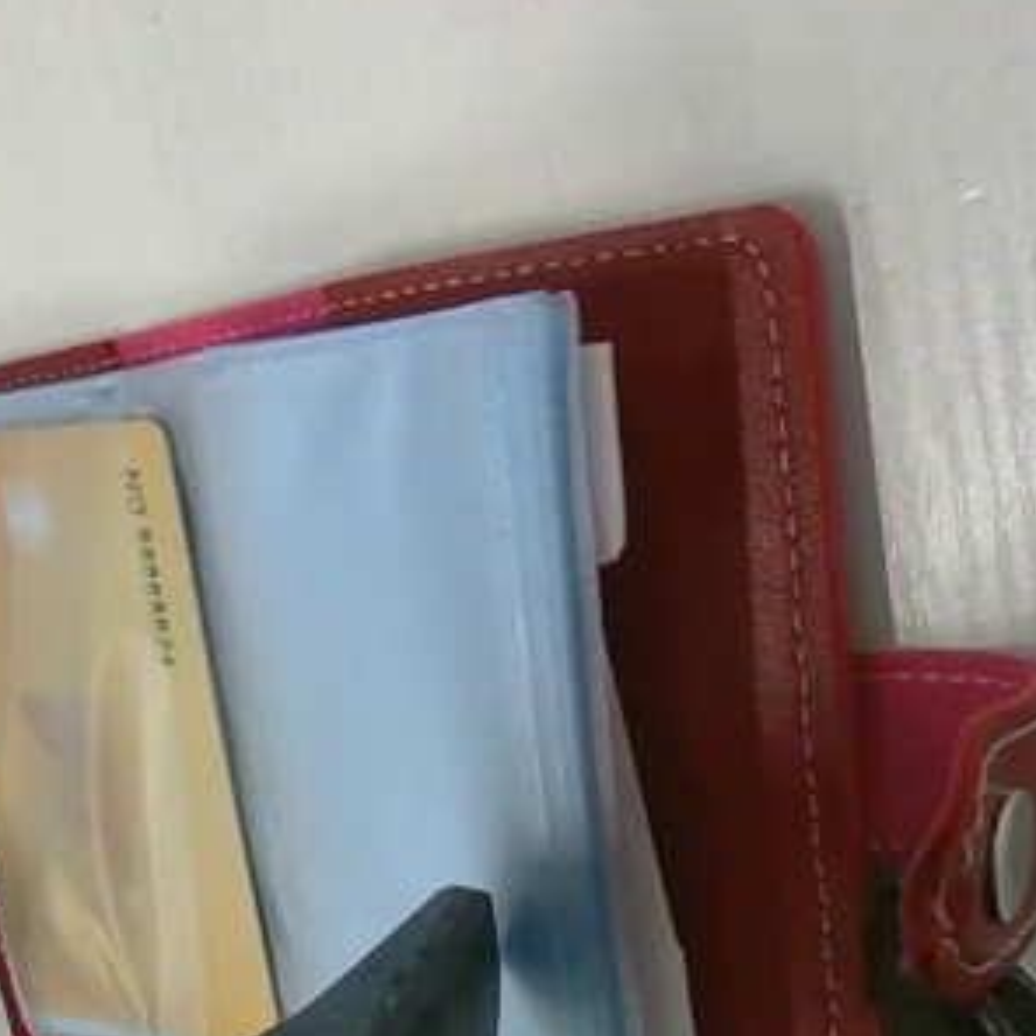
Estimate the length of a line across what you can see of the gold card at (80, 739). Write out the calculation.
Physical size ≈ 8.3 cm
Opposite edges: (23, 433), (137, 1035)
Size in the image = √((137 - 23)² + (1035 - 433)²) = 613 px
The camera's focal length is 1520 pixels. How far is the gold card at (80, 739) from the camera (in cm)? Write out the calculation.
Distance from the camera = focal length · physical size / size in the image = 1520 · 8.3 / 613 = 20.6 cm
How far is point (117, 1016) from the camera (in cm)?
21.3
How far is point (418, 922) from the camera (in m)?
0.130
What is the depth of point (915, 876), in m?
0.124
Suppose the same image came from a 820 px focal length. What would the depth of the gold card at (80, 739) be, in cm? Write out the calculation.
Distance from the camera = focal length · physical size / size in the image = 820 · 8.3 / 613 = 11.1 cm
